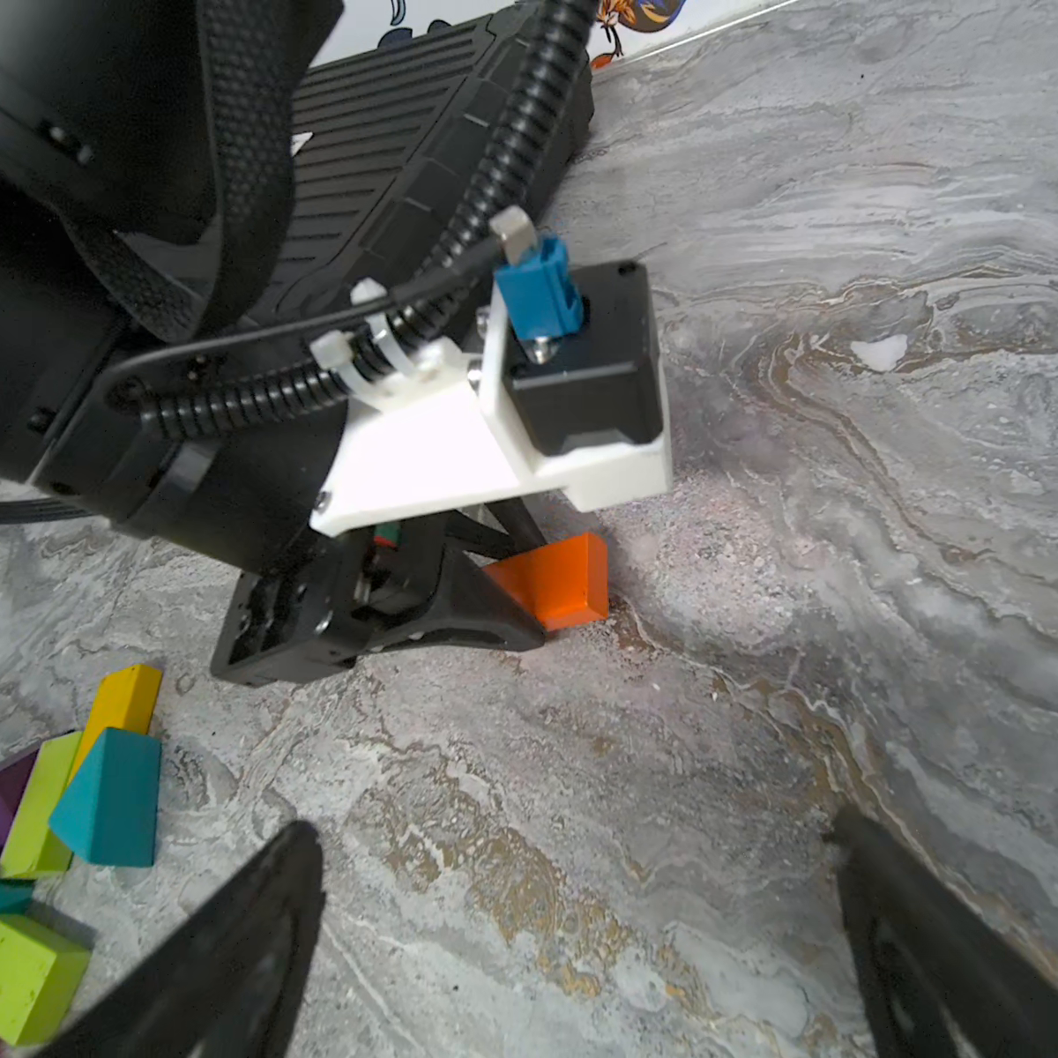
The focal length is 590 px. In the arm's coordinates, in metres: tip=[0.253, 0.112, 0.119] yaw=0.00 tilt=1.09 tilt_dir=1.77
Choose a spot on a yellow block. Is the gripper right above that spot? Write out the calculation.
Yellow block: pixel (125, 699)
Going straight down, the gripper lands at: (717, 899)
Offset right in the image ~ -0.293 m
Offset up in the image ~ 0.084 m
Image right, in the arm's axes = (cos(yaw), sin(yaw)) = (cos(0.00), sin(0.00)) = (1.000, 0.000)
Image up, in the arm's axes = (-sin(yaw), cos(yaw)) = (0.000, 1.000)
Move = offset right * image right + offset up * image up = -0.293 * (1.000, 0.000) + 0.084 * (0.000, 1.000) = (-0.293, 0.084) m
New position = tip + move = (0.253, 0.112) + (-0.293, 0.084) = (-0.040, 0.196) m
Length of the move = sqrt((-0.293)**2 + 0.084**2) = 0.305 m
Lined up (within 0.02 m)? 0.305 >= 0.02, so no
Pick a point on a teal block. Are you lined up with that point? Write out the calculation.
Teal block: pixel (108, 806)
Going straight down, the gripper lands at: (717, 899)
Offset right in the image ~ -0.263 m
Offset up in the image ~ 0.034 m
Image right, in the arm's axes = (cos(yaw), sin(yaw)) = (cos(0.00), sin(0.00)) = (1.000, 0.000)
Image up, in the arm's axes = (-sin(yaw), cos(yaw)) = (0.000, 1.000)
Move = offset right * image right + offset up * image up = -0.263 * (1.000, 0.000) + 0.034 * (0.000, 1.000) = (-0.263, 0.034) m
New position = tip + move = (0.253, 0.112) + (-0.263, 0.034) = (-0.010, 0.146) m
Length of the move = sqrt((-0.263)**2 + 0.034**2) = 0.265 m
Lined up (within 0.02 m)? 0.265 >= 0.02, so no
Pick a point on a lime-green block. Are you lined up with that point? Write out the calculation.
Lime-green block: pixel (31, 857)
Going straight down, the gripper lands at: (717, 899)
Offset right in the image ~ -0.317 m
Offset up in the image ~ 0.017 m
Image right, in the arm's axes = (cos(yaw), sin(yaw)) = (cos(0.00), sin(0.00)) = (1.000, 0.000)
Image up, in the arm's axes = (-sin(yaw), cos(yaw)) = (0.000, 1.000)
Move = offset right * image right + offset up * image up = -0.317 * (1.000, 0.000) + 0.017 * (0.000, 1.000) = (-0.317, 0.017) m
New position = tip + move = (0.253, 0.112) + (-0.317, 0.017) = (-0.064, 0.129) m
Length of the move = sqrt((-0.317)**2 + 0.017**2) = 0.317 m
Lined up (within 0.02 m)? 0.317 >= 0.02, so no
